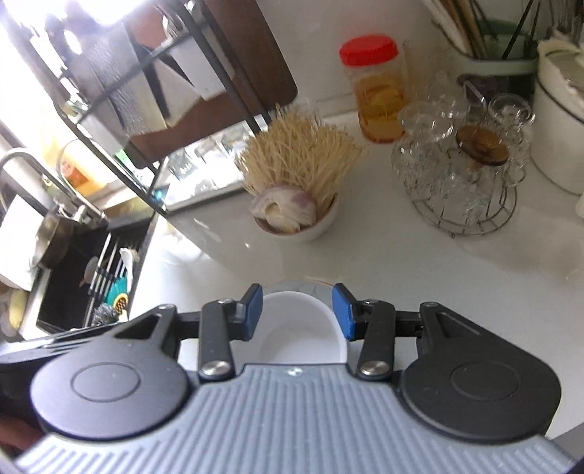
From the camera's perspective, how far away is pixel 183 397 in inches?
1.74

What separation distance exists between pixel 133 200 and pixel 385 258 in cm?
68.0

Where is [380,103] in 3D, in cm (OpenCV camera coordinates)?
(13.5, -19.8, 38.8)

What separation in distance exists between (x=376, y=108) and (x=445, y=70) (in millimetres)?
135

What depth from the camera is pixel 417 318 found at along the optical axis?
87 mm

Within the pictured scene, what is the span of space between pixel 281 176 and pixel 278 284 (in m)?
0.14

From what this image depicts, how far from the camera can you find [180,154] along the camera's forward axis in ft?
1.64

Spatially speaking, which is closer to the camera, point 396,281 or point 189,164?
point 396,281

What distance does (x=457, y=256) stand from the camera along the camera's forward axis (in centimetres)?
28.9

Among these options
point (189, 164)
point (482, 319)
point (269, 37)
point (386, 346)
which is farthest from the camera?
point (189, 164)

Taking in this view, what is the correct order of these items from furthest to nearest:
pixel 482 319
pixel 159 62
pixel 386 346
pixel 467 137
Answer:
pixel 159 62
pixel 482 319
pixel 467 137
pixel 386 346

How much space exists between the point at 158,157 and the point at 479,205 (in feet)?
1.88

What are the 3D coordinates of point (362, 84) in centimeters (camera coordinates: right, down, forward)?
(10.2, -21.9, 36.7)

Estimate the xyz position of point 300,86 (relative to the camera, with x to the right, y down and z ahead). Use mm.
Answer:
(8, -259, 452)

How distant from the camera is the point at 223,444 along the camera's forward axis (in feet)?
0.11

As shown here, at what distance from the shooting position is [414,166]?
0.928 ft

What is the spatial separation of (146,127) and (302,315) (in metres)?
0.37

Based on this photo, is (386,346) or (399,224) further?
(399,224)

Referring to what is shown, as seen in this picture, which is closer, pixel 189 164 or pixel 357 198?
pixel 357 198

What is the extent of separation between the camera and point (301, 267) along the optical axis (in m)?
0.36

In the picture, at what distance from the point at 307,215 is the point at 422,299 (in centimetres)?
16.6

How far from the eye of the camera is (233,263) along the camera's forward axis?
407 millimetres

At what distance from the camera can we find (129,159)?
0.52 metres
